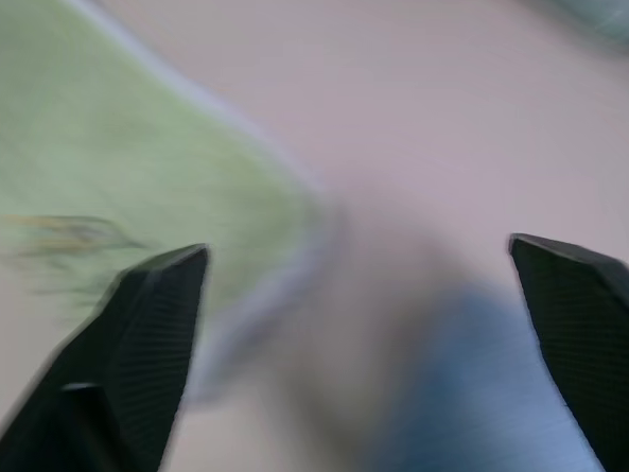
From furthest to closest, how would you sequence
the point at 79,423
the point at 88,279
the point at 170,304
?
the point at 88,279 → the point at 170,304 → the point at 79,423

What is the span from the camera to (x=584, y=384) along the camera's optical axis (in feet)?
0.241

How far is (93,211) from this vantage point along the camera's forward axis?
0.578 feet

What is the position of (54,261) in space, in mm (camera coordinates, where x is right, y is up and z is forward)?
(-101, -10, 162)

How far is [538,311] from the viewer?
90mm

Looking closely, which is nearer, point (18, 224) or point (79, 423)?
point (79, 423)

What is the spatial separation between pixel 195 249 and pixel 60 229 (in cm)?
10.3

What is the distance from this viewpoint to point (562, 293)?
0.261 ft

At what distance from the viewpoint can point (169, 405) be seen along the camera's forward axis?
0.076m

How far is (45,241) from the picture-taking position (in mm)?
166

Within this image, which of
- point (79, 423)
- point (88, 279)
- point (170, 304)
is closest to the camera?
point (79, 423)

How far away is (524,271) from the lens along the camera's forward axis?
0.315 feet

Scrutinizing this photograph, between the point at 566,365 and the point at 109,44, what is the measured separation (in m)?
0.266

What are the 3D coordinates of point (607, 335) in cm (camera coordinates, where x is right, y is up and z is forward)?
(4.7, -1.6, 6.7)

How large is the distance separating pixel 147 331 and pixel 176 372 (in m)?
0.016

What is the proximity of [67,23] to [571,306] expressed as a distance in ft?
0.940

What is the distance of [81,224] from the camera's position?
0.172 m

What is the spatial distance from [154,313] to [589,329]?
7.5 centimetres

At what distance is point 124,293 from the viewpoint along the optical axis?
7.0cm

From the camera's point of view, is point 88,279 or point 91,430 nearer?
point 91,430

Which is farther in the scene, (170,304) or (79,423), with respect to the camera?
(170,304)

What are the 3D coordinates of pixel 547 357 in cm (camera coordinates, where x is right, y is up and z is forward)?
(4.9, -2.5, 8.7)

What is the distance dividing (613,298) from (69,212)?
7.32 inches
